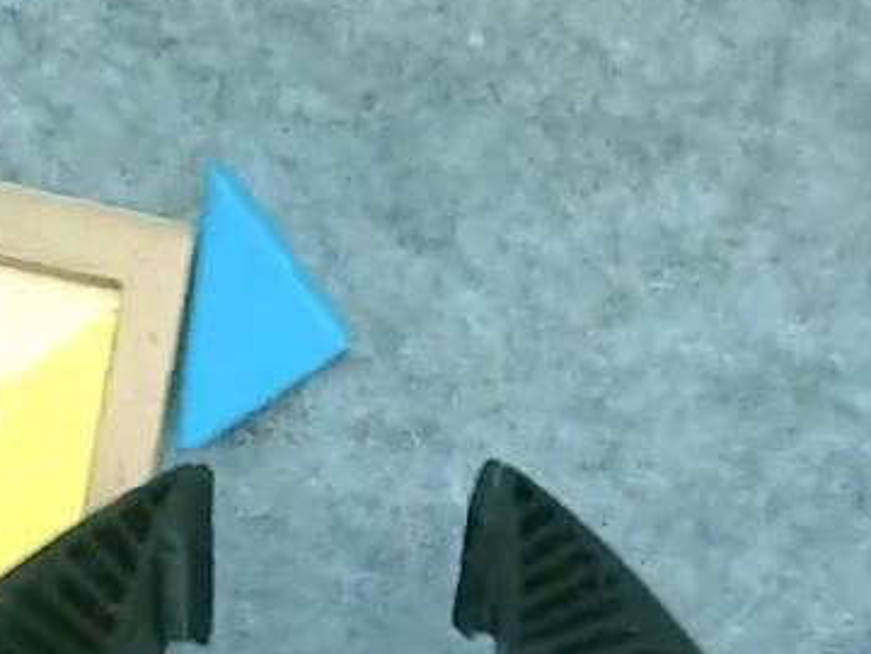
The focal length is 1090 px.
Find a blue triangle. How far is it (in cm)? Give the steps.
Pixel: (267, 328)
Endpoints: (189, 305), (341, 322)
Span in the image = sqrt((341 - 189)^2 + (322 - 305)^2) = 153 px
True span ≈ 2.3 cm
Distance = focal length * true span / span in the image = 1090 * 2.3 / 153 = 16.4 cm
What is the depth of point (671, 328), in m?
0.168
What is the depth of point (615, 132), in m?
0.162
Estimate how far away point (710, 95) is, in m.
0.160
